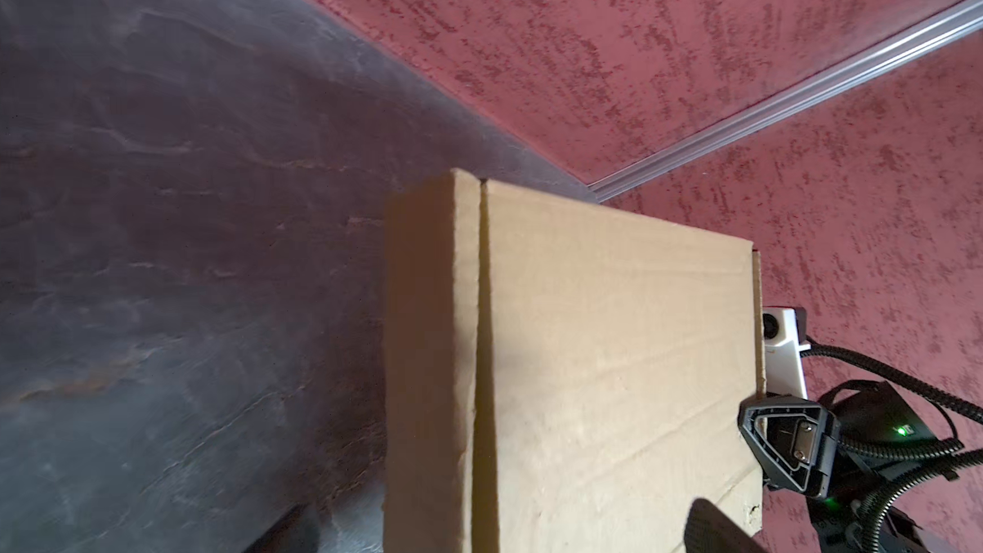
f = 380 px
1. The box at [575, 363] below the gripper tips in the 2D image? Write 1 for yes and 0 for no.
0
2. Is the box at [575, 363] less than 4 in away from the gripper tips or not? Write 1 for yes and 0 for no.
1
